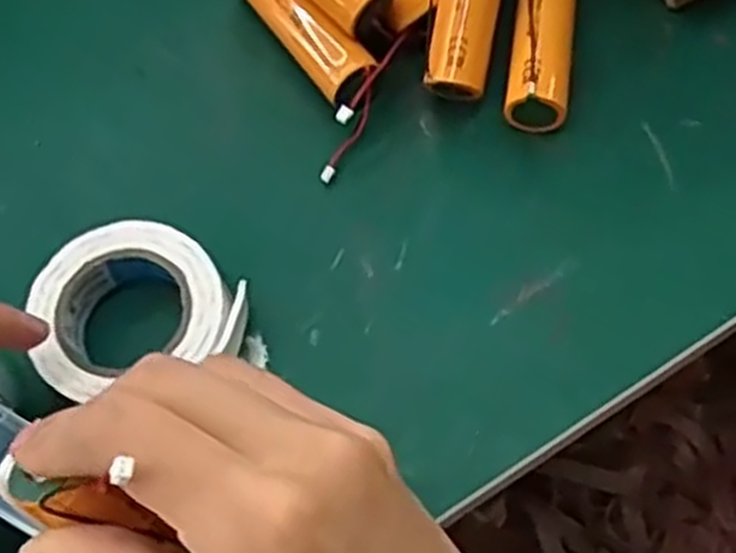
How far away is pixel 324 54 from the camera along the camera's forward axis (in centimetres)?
34.2

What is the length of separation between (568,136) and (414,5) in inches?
2.85

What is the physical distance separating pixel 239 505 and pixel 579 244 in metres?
0.189

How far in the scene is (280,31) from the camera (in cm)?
35.4

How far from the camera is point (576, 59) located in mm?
351

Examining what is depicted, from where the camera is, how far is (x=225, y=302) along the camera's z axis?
0.302m

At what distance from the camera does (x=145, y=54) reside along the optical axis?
0.367 meters

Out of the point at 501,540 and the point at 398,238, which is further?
the point at 501,540

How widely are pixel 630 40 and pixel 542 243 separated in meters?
0.091

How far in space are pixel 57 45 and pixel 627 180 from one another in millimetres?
220

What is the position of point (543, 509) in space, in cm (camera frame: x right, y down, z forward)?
(15.5, 20.5, 82.0)

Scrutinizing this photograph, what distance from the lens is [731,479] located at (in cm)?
84.8

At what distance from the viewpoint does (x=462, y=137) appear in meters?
0.345

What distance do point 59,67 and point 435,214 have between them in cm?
15.7

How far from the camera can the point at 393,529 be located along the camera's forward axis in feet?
0.610

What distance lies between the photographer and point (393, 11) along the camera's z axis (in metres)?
0.344

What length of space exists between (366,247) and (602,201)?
0.277 ft

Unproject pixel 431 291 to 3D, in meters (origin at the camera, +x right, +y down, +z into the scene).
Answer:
(0.022, 0.005, 0.321)

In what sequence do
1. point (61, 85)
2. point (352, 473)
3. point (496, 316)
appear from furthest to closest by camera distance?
point (61, 85) > point (496, 316) > point (352, 473)

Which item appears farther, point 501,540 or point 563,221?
point 501,540

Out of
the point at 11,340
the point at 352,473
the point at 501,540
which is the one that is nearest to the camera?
the point at 352,473

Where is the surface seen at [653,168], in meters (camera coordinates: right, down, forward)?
(0.102, -0.038, 0.335)

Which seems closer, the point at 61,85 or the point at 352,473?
the point at 352,473
